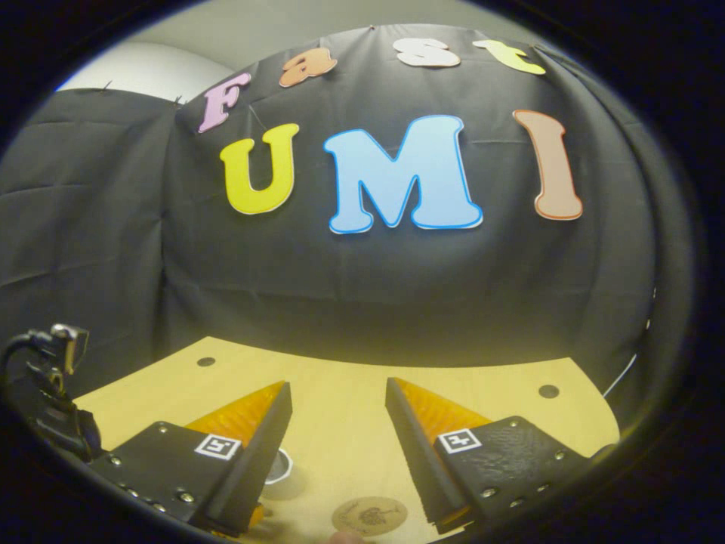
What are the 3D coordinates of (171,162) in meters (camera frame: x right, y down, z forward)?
(-0.836, -0.582, 0.726)

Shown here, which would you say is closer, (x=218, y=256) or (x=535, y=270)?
(x=535, y=270)

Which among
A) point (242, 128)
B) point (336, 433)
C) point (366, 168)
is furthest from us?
point (242, 128)

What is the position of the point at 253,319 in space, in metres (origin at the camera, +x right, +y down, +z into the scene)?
(-0.346, 0.174, 0.706)

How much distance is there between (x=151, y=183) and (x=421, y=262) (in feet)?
3.70

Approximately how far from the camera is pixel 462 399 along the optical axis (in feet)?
1.28

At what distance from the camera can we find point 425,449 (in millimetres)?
67

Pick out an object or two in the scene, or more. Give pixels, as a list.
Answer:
- coaster [369,515]

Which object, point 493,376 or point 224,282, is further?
point 224,282

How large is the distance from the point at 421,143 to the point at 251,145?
1.755 ft

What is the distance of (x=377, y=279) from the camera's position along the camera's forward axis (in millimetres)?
560

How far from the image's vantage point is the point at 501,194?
422mm

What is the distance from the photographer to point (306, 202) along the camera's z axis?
60.4 cm

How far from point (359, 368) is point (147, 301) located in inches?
35.16

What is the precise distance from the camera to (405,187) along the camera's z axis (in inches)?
19.72

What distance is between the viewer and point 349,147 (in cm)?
53.8

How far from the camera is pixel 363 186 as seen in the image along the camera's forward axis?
1.788 ft

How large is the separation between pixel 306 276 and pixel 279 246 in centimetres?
12.6
